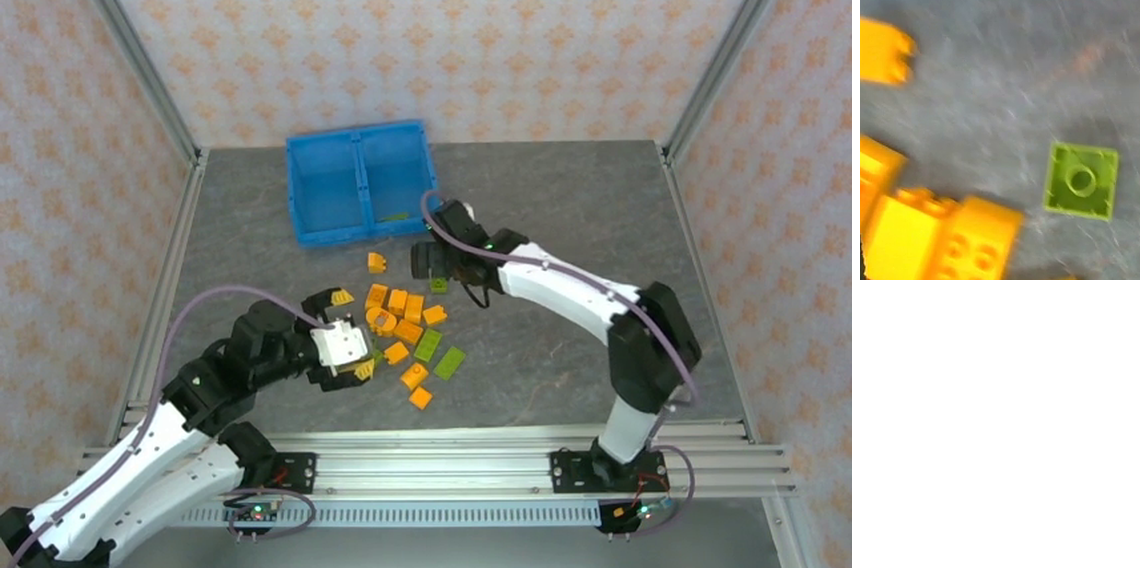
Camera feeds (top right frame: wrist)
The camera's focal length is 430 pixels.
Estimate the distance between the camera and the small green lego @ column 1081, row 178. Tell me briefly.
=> Around 20.4 cm.
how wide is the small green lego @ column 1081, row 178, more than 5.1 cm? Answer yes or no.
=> no
